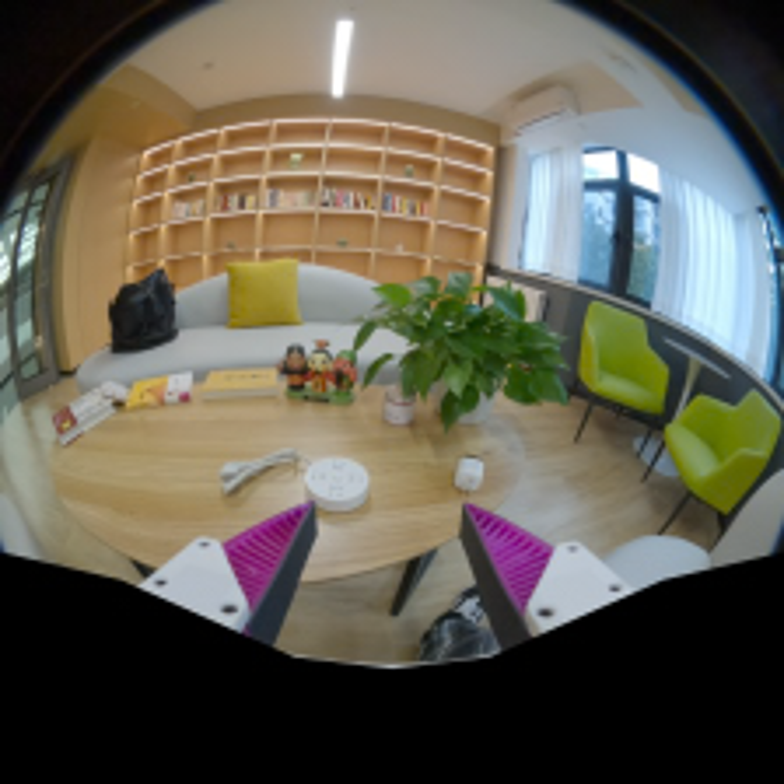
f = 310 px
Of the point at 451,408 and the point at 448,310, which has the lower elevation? The point at 451,408.
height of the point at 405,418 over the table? About 19 mm.
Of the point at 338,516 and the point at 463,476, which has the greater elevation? The point at 463,476.
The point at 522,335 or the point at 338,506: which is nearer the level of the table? The point at 338,506.
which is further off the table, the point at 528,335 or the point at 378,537 The point at 528,335.
